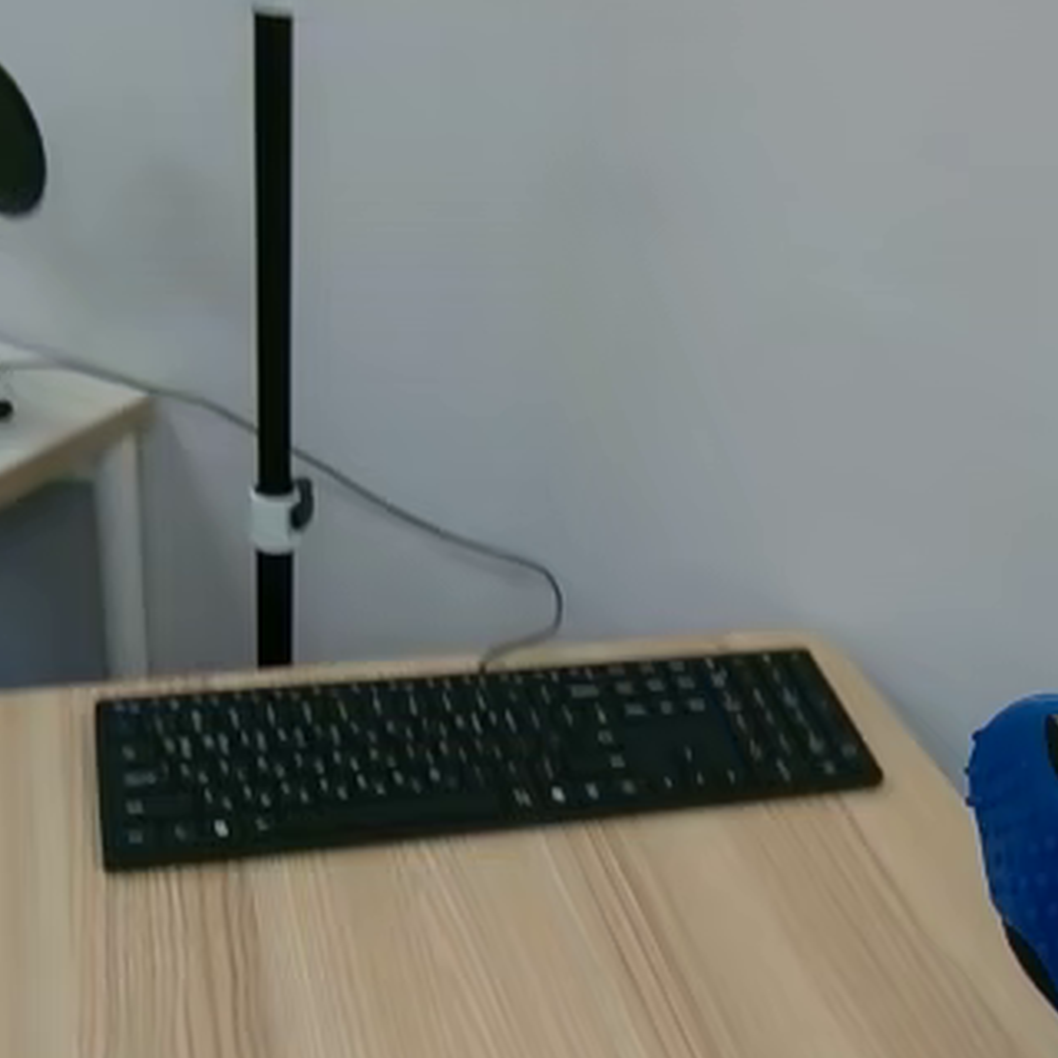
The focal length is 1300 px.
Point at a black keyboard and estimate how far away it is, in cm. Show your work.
Pixel: (484, 752)
Opposite edges: (98, 786), (844, 712)
Size in the image = sqrt((844 - 98)**2 + (786 - 712)**2) = 750 px
True size ~ 40.7 cm
Depth = focal length * true size / size in the image = 1300 * 40.7 / 750 = 70.5 cm
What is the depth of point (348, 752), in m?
0.67
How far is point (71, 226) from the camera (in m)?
0.91
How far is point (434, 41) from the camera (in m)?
0.75
